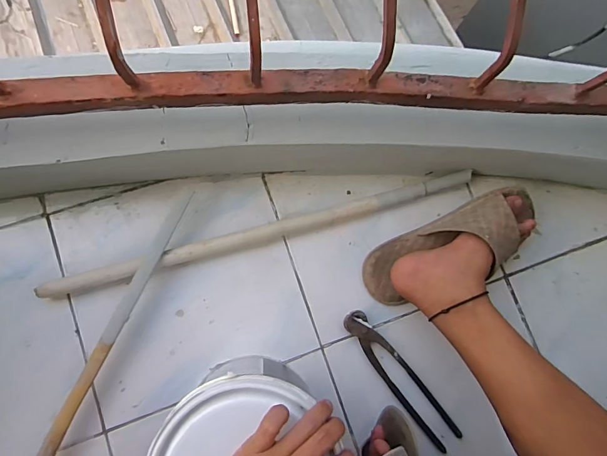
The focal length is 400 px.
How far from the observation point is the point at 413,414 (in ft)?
1.843

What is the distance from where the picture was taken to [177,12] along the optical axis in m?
1.765

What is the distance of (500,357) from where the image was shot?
472mm

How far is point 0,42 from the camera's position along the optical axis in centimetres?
169.9

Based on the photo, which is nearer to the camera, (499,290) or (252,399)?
(252,399)

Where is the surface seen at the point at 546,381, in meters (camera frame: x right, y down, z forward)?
(0.271, 0.171, 0.447)

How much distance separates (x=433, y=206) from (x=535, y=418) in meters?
0.305

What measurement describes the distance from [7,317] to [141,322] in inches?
6.68

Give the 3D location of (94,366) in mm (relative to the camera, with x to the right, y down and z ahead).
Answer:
(-265, 175, 506)

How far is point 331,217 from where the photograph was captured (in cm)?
58.4

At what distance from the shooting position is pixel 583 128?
66.2cm

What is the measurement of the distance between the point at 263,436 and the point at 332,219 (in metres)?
0.323

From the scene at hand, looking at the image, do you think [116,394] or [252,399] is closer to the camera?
[252,399]

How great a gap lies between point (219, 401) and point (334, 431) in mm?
108

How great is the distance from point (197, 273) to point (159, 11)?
1.640 meters

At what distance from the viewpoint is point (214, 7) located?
1.772 m

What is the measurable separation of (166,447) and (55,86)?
374 mm

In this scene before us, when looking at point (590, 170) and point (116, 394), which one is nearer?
point (116, 394)

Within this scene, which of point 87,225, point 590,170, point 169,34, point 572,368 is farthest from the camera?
point 169,34

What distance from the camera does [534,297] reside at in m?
0.613

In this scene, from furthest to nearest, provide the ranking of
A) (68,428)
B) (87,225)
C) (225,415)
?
(87,225) > (68,428) > (225,415)

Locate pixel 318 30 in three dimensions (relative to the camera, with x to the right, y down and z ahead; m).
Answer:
(0.067, -0.902, 1.829)

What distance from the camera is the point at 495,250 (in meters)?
0.525
